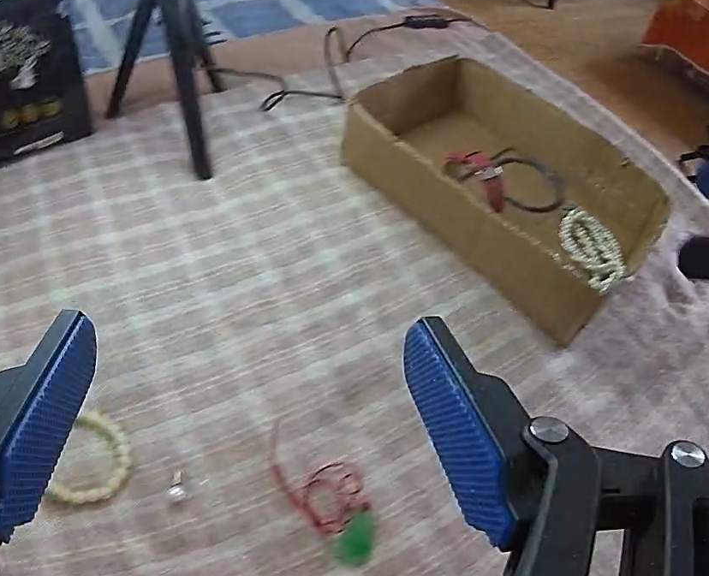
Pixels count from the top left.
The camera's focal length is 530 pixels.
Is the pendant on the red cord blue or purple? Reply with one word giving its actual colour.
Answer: Green
How much distance separates the camera from the checked blanket near x=158, y=261? Report lengths in cm.
Answer: 35.7 cm.
How much further from the camera does point x=524, y=46 appear to be than point x=443, y=213? Report lengths in cm.
Answer: It's 104.3 cm deeper.
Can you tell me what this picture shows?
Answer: A gripper with blue-padded jaws is over a checked cloth with a beaded bracelet, a small pearl-like piece and a red cord with a green pendant, near an open cardboard box holding more jewellery-like items.
Determine whether point x=585, y=470 is located at a distance greater than 4 cm from the camera.
Answer: Yes.
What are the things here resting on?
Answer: They are resting on a pale cloth with a checked pattern.
